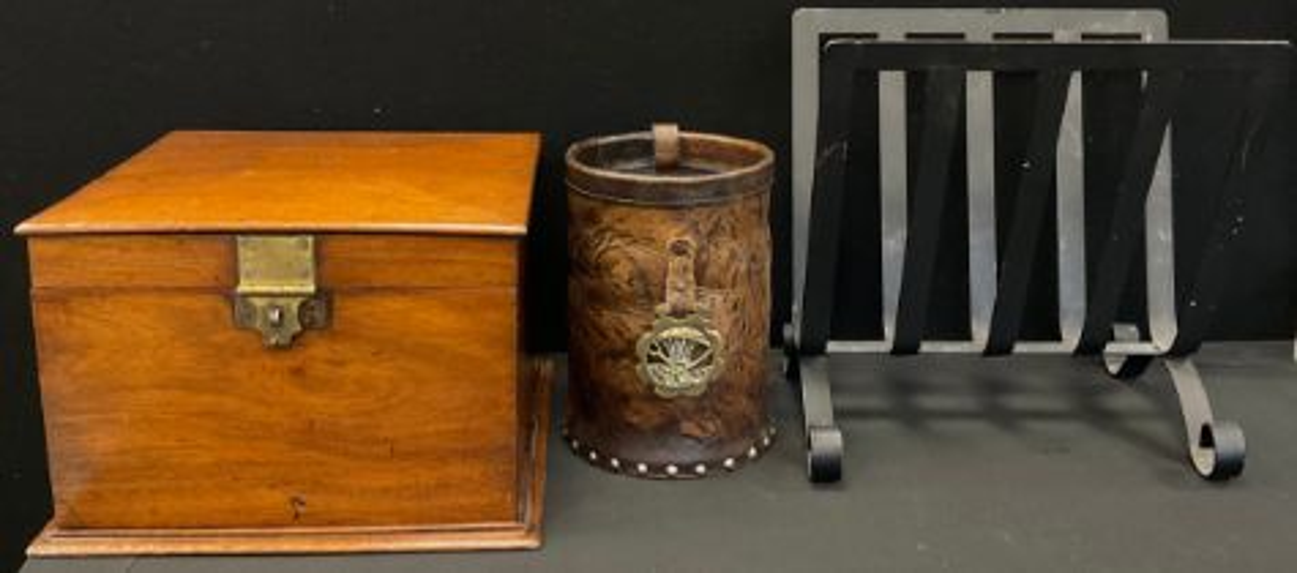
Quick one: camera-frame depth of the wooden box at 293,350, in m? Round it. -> 1.3 m
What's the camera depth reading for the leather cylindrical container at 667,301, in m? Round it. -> 1.4 m
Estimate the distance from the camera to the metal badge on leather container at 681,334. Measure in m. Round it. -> 1.4 m
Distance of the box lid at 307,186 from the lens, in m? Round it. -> 1.4 m
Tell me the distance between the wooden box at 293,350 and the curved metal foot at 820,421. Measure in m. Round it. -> 0.4 m
